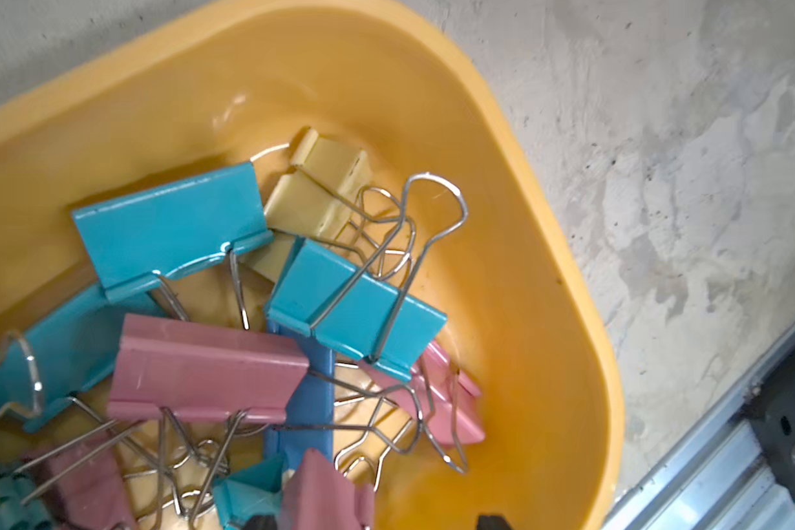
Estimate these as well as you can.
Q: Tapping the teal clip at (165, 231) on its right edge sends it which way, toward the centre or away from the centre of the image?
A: Away from the centre.
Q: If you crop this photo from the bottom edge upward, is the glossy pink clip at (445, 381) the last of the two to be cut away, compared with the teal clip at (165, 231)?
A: No.
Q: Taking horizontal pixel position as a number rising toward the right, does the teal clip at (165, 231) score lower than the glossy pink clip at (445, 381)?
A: Yes.
